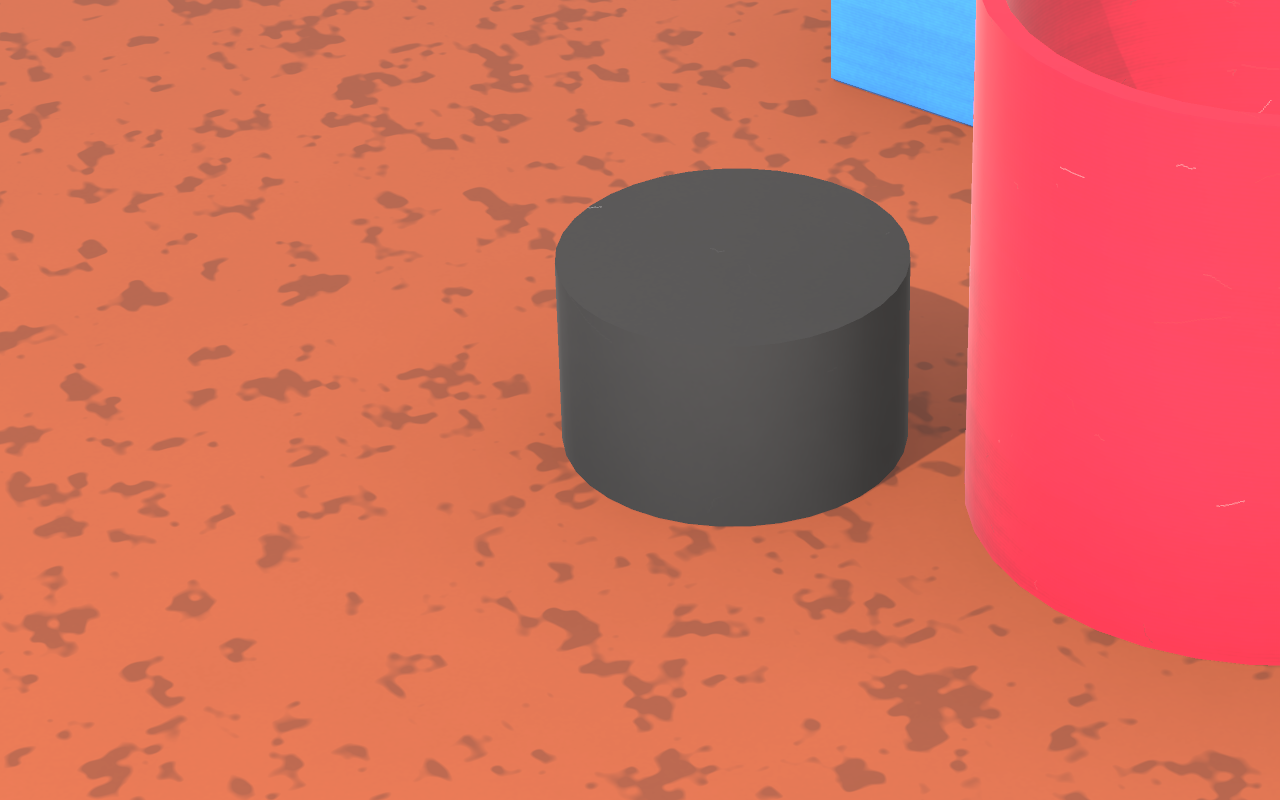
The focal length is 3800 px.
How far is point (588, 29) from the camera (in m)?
0.67
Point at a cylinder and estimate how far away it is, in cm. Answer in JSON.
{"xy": [733, 346], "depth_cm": 51.7}
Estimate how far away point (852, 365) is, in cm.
52.5
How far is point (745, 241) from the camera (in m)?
0.54
